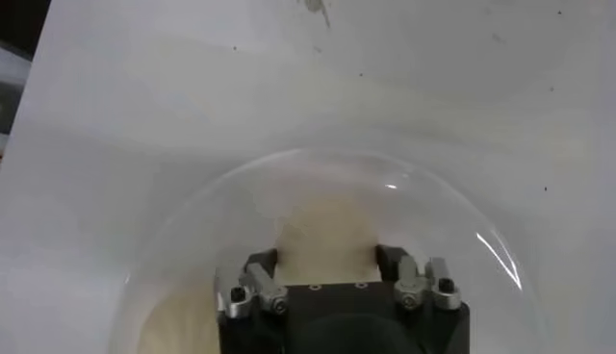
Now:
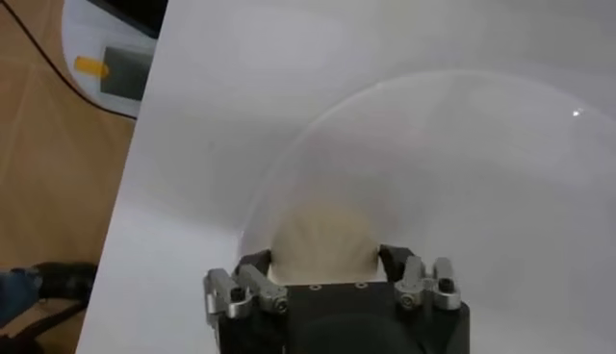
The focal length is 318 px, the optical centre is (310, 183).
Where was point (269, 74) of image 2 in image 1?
[144, 145]
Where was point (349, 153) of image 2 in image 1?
[228, 225]
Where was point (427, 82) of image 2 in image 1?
[303, 151]
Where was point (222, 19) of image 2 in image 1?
[92, 88]
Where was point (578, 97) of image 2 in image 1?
[439, 161]
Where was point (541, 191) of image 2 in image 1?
[411, 251]
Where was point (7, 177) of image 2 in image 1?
out of view
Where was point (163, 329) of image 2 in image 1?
out of view
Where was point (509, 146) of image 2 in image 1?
[381, 210]
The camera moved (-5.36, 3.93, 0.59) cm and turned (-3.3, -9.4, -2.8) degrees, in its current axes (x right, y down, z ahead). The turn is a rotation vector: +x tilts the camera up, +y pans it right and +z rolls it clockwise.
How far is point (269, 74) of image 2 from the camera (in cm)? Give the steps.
Same point in image 1: (144, 145)
Lens distortion: small
Without the rotation = (144, 145) rotated by (3.3, 9.4, 2.8) degrees = (207, 123)
Shift in x = 207 − 269 = -62 px
Pixels from centre = 207 − 310 = -103 px
Depth = (focal length × move right − pixels from centre × move ahead) / shift = (318 × (-5.36) − (-103) × 0.59) / (-62) = (-1704.48 − (-60.77)) / (-62) = -1643.71 / (-62) = 26.5 cm
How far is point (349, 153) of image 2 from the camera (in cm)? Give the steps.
Same point in image 1: (228, 225)
Lens distortion: small
Without the rotation = (228, 225) rotated by (3.3, 9.4, 2.8) degrees = (281, 203)
Shift in x = 281 − 349 = -68 px
Pixels from centre = 281 − 310 = -29 px
Depth = (focal length × move right − pixels from centre × move ahead) / shift = (318 × (-5.36) − (-29) × 0.59) / (-68) = (-1704.48 − (-17.11)) / (-68) = -1687.37 / (-68) = 24.8 cm
